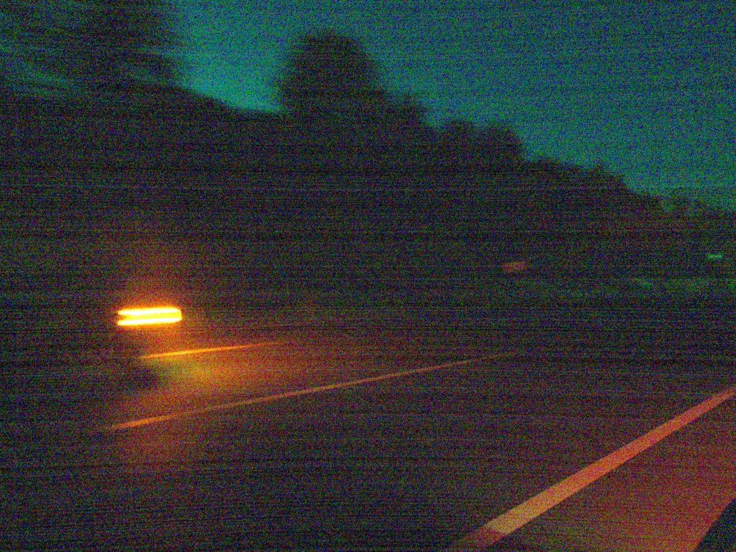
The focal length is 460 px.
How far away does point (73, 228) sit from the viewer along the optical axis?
1692 centimetres

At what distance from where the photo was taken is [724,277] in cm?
4688

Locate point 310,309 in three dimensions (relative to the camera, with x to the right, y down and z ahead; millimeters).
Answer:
(-1927, 1078, 15467)

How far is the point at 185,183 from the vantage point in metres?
21.2

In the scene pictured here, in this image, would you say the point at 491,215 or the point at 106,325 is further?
the point at 491,215

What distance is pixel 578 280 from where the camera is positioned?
28546mm

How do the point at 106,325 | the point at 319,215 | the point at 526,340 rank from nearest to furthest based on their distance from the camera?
1. the point at 106,325
2. the point at 526,340
3. the point at 319,215

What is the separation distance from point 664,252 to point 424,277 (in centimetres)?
4052

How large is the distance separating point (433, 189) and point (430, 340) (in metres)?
24.0

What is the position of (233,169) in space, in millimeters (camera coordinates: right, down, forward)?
(-6585, -5012, 22643)

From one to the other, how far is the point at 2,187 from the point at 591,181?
45.5 meters

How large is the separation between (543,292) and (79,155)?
22368 millimetres

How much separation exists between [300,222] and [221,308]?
458 inches

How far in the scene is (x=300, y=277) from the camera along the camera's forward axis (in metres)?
20.3

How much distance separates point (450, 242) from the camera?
25.8 m

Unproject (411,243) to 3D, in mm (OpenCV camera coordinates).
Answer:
(2633, -1867, 27284)

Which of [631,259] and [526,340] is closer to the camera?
[526,340]

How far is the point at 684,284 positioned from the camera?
122 feet

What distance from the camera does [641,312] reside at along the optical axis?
17144 millimetres

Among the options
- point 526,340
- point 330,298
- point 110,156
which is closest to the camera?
point 526,340

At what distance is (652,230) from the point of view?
5326 cm

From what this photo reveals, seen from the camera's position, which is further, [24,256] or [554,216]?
[554,216]

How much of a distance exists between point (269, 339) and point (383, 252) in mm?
14977
